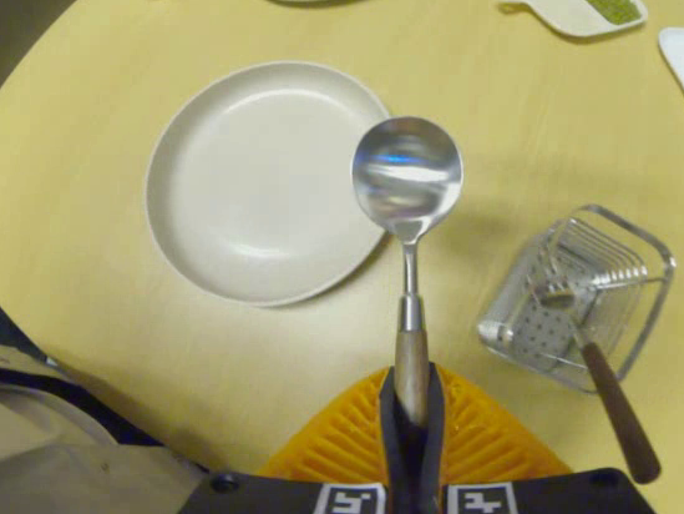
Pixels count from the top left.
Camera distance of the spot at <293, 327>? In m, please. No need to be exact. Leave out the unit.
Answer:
0.31
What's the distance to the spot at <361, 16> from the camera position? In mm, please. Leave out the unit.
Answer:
351
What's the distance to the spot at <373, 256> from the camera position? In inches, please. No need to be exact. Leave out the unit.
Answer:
12
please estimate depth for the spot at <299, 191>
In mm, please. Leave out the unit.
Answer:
323
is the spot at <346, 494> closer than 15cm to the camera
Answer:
yes
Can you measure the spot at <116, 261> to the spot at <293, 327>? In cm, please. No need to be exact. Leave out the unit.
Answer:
19
